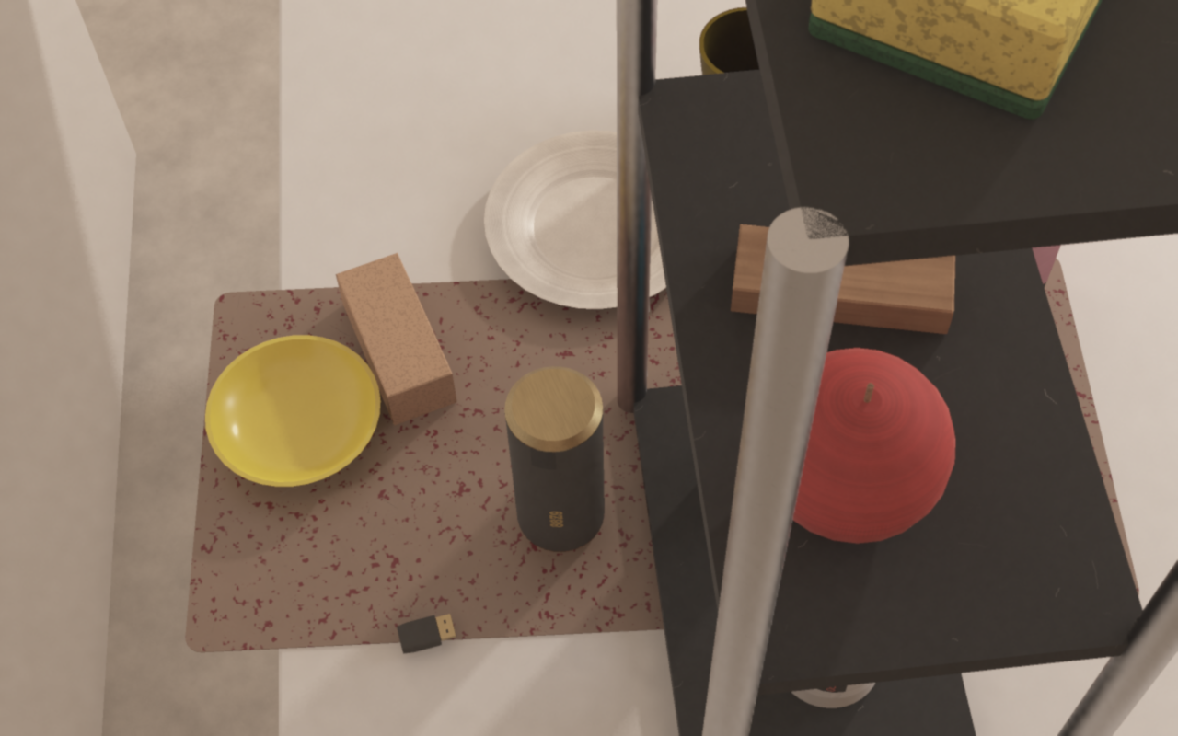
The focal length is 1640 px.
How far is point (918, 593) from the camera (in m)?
0.644
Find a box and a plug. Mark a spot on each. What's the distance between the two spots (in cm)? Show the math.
Box: pixel (397, 339), depth ≈ 102.4 cm
Plug: pixel (425, 633), depth ≈ 95.1 cm
Offset across the image ≈ 17.4 cm
Depth offset = 102.4 − 95.1 = 7.3 cm
Total distance = √(offset across the image² + depth offset²) = √(17.4² + 7.3²) = 18.9 cm
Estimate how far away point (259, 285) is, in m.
1.846
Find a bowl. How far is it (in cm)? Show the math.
Location: (293, 410)
Opposite edges: (213, 450), (371, 371)
Apparent size = √((371 − 213)² + (450 − 371)²) = 177 px
Actual size ≈ 10.7 cm
Distance from the camera = focal length × actual size ÷ apparent size = 1640 × 10.7 ÷ 177 = 99.1 cm
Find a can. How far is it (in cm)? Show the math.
Location: (557, 457)
Opposite edges: (511, 460), (603, 457)
Apparent size = √((603 − 511)² + (460 − 457)²) = 92 px
Actual size ≈ 5.1 cm
Distance from the camera = focal length × actual size ÷ apparent size = 1640 × 5.1 ÷ 92 = 90.9 cm
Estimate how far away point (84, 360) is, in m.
1.635
